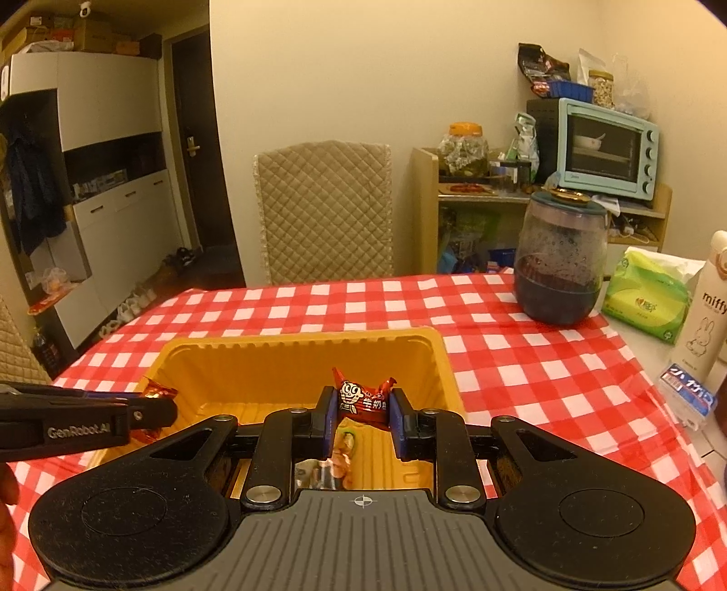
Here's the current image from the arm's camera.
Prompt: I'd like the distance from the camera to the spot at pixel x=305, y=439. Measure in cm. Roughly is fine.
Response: 9

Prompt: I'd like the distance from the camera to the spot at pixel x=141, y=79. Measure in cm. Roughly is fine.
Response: 186

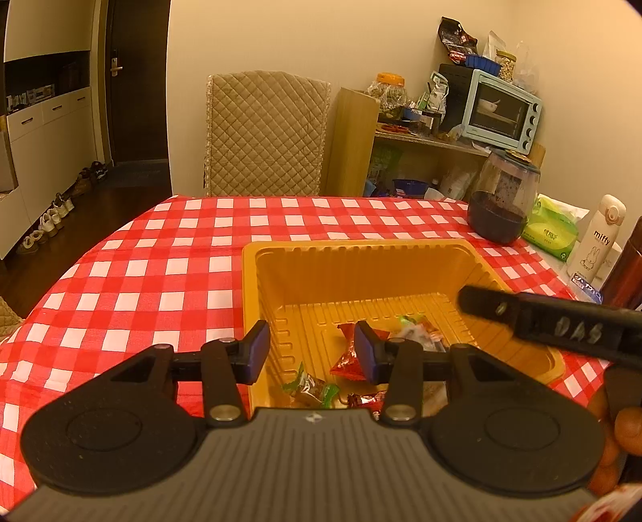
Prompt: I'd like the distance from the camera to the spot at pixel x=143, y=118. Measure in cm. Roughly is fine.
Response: 234

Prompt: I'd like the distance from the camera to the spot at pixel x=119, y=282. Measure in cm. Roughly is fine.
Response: 31

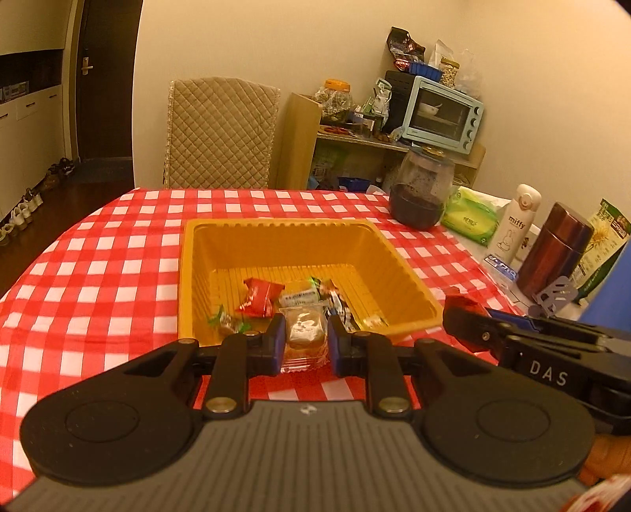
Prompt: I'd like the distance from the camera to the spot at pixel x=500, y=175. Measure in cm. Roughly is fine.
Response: 116

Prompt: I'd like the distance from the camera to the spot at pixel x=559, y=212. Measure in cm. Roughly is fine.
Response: 41

